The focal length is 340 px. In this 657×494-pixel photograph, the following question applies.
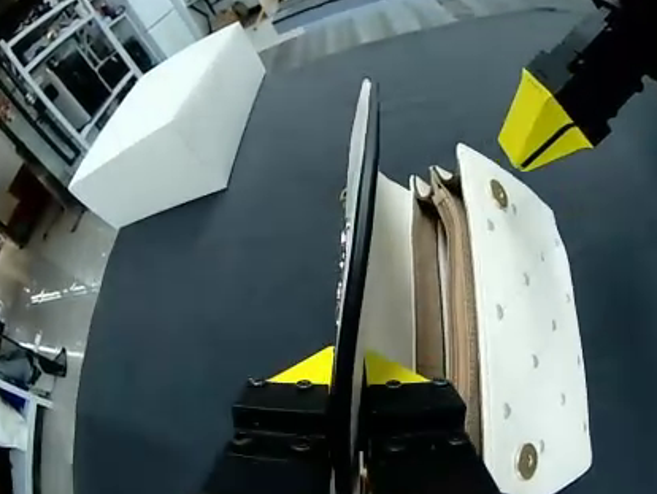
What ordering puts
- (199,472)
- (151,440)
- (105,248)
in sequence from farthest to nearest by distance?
(105,248) > (151,440) > (199,472)

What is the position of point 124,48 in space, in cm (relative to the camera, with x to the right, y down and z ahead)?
(-251.2, -233.8, 297.5)

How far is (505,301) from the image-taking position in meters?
0.143

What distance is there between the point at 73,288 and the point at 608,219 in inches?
129.28

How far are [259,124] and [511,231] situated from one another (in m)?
0.506

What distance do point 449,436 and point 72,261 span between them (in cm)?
354.8

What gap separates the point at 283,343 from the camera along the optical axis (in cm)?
32.9

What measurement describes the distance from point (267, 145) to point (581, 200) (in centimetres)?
45.4

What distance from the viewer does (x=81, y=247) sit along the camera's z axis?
102.42 inches

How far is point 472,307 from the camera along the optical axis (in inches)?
5.52

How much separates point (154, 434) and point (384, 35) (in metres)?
0.797

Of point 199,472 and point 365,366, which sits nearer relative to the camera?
point 365,366

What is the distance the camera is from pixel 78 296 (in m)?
2.214

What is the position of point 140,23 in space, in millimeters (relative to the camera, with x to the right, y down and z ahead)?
(-2455, -2789, 3068)

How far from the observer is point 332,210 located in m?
0.395

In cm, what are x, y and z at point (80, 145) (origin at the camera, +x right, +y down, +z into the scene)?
(-231.8, -89.9, 237.9)

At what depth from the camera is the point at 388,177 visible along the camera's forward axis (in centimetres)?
38.8

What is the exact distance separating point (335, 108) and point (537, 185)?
332 millimetres

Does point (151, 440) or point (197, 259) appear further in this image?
point (197, 259)

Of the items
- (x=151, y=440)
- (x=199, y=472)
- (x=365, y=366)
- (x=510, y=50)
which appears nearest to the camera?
(x=365, y=366)

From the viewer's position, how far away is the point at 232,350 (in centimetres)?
34.8

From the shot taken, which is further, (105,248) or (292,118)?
(105,248)

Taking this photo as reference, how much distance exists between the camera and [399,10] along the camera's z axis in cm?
65.6
